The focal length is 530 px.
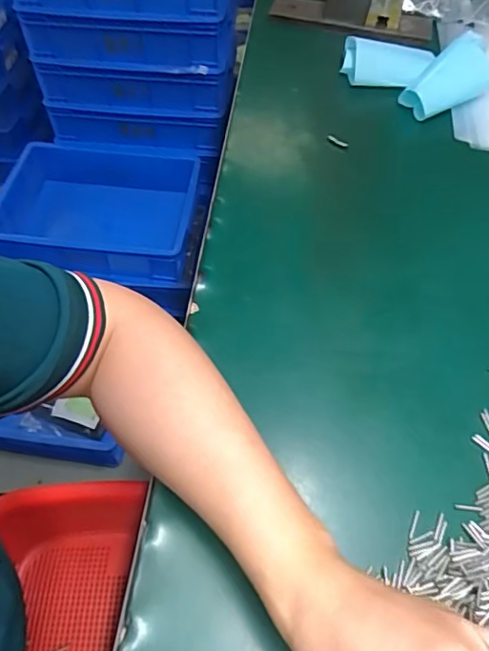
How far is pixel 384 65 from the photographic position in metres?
0.595

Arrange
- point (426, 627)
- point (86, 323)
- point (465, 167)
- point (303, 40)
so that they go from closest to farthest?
point (426, 627), point (86, 323), point (465, 167), point (303, 40)

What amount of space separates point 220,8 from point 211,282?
0.761m

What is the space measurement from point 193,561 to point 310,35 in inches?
24.61

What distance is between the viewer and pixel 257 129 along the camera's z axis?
1.944 ft

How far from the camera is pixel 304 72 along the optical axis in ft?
1.972

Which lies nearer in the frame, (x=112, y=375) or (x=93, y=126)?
(x=112, y=375)

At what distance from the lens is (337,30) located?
0.661m

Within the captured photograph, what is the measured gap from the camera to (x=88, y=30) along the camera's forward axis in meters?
0.968

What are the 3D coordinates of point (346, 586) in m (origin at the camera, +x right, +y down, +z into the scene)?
(0.046, 0.117, 0.253)

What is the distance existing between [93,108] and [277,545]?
42.40 inches

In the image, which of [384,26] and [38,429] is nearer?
[384,26]

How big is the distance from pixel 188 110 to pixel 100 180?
289 millimetres

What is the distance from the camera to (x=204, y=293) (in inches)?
16.62

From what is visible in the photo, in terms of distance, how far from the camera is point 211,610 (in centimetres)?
30.9

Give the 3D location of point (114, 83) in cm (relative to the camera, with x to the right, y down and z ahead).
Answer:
(-27.1, -50.6, 106.2)

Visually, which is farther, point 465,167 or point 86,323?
point 465,167

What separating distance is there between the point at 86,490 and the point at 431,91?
51.6 cm

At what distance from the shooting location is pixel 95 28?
966 mm

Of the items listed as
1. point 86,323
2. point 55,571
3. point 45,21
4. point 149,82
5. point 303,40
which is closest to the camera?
point 86,323

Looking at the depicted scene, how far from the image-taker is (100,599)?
42.4cm

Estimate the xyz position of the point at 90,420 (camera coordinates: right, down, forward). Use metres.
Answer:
(-0.322, 0.196, 1.117)

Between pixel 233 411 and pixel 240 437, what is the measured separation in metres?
0.019
